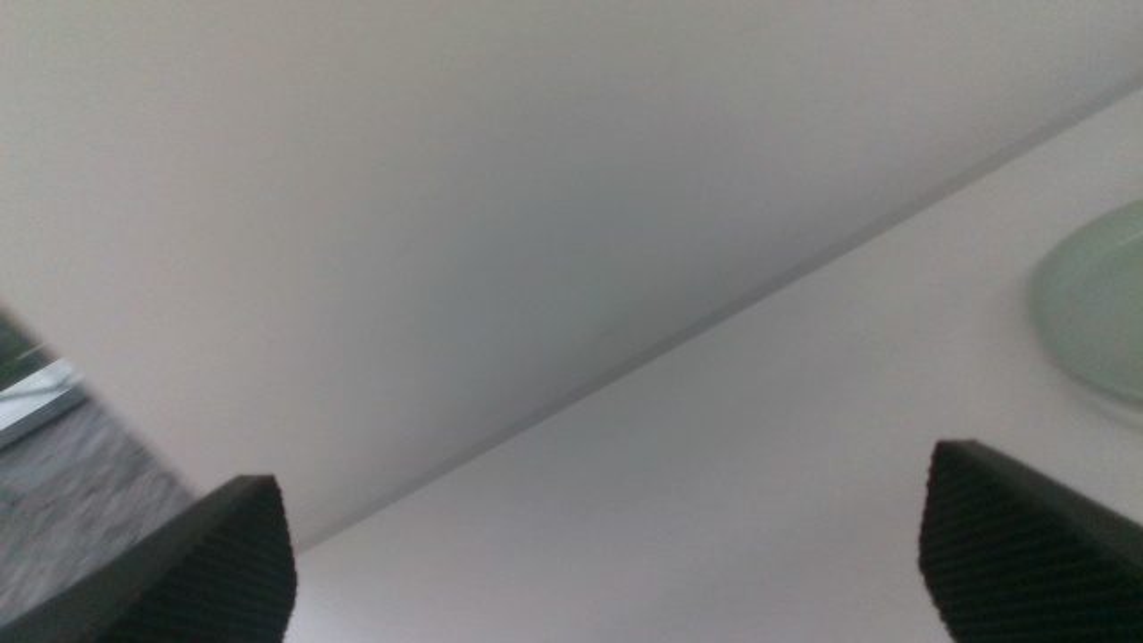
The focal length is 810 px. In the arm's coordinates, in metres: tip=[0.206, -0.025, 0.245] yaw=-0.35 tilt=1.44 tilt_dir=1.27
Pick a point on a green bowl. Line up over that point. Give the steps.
Green bowl: at (1099, 304)
Where the gripper would land: below the image
Error right in the image ≈ 0.208 m
Error up in the image ≈ 0.296 m
Image right, in the arm's axes = (cos(yaw), sin(yaw)) = (cos(-0.35), sin(-0.35)) = (0.939, -0.343)
Image up, in the arm's axes = (-sin(yaw), cos(yaw)) = (0.343, 0.939)
Move = error right × image right + error up × image up = 0.208 × (0.939, -0.343) + 0.296 × (0.343, 0.939) = (0.297, 0.207) m
Target = tip + move = (0.206, -0.025) + (0.297, 0.207) = (0.503, 0.182) m
Distance to move = √(0.297² + 0.207²) = 0.362 m
Already lined up (within 0.02 m)? 0.362 ≥ 0.02, so no
